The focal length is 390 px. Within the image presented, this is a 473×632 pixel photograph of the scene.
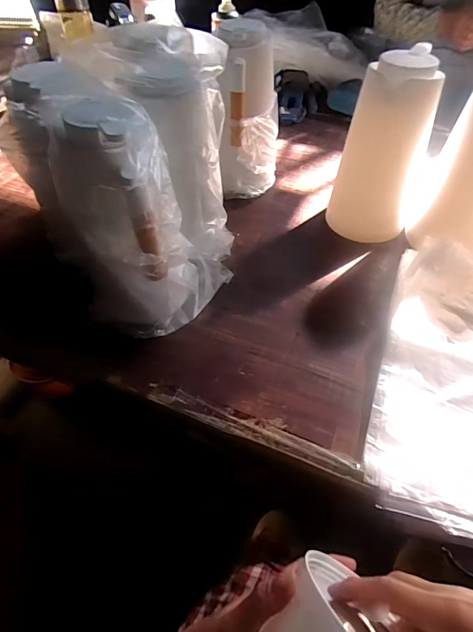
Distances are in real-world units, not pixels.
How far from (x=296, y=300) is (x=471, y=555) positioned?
34.6 cm

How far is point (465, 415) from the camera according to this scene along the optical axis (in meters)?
0.43

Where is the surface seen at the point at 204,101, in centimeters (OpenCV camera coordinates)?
(-3.9, -26.4, 48.3)

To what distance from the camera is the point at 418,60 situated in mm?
505

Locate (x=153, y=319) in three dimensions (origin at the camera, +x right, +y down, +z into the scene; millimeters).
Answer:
(-108, 4, 505)

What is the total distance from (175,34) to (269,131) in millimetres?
209

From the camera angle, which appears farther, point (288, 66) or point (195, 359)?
point (288, 66)

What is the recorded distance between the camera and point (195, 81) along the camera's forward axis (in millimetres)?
459

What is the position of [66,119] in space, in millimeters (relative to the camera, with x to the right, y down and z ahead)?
(-167, -192, 384)

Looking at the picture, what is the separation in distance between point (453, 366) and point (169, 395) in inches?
13.22

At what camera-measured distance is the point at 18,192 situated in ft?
2.41

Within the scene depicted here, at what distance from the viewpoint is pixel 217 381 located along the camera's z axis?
0.47 metres

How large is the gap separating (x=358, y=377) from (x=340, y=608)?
0.822 ft

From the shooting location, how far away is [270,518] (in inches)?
31.44

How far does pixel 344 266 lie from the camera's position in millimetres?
609

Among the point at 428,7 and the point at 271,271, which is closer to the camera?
the point at 271,271

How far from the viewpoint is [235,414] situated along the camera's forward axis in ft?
1.45

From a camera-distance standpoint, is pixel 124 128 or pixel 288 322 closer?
pixel 124 128

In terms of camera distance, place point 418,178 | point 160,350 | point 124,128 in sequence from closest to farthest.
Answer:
point 124,128 < point 160,350 < point 418,178

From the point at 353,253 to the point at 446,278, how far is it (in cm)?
13.9

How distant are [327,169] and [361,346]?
43.8 cm

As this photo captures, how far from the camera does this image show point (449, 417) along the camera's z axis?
1.405 feet

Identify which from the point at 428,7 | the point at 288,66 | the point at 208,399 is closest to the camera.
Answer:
the point at 208,399
